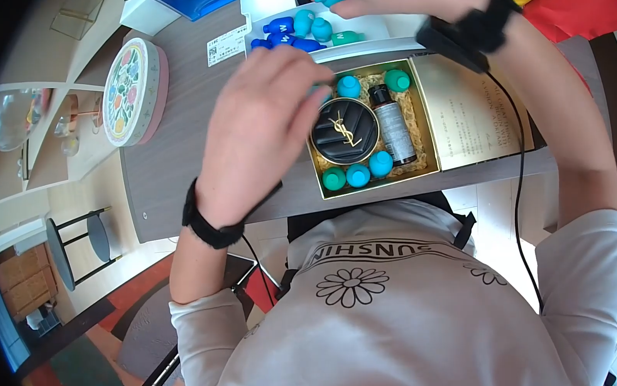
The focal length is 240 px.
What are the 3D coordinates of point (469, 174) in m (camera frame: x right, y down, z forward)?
(0.212, -0.029, 0.263)

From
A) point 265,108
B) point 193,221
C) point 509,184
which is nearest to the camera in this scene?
point 265,108

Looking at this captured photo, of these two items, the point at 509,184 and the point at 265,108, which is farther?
the point at 509,184

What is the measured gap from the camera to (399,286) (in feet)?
0.552

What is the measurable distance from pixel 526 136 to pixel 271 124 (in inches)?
10.52

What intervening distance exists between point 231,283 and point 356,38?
3.106 feet

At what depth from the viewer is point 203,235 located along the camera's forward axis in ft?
0.600

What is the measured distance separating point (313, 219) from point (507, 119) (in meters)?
0.344

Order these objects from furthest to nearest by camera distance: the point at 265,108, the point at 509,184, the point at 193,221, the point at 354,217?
the point at 509,184 → the point at 354,217 → the point at 193,221 → the point at 265,108

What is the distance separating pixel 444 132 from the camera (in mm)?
210

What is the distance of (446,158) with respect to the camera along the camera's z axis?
0.215 meters

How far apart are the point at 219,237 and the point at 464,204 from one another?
1021mm

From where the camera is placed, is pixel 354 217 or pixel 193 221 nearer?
pixel 193 221

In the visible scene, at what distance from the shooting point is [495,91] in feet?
0.602

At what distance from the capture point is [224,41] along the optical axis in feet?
1.007

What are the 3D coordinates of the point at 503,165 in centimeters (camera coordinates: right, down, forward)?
(27.2, -4.5, 24.9)

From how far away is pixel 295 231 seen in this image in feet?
1.482

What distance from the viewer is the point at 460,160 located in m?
0.211

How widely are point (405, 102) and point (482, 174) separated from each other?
0.150 metres

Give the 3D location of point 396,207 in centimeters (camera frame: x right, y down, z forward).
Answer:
(14.5, 2.3, 37.5)

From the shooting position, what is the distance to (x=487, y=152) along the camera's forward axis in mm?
199

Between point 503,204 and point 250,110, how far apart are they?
3.796ft
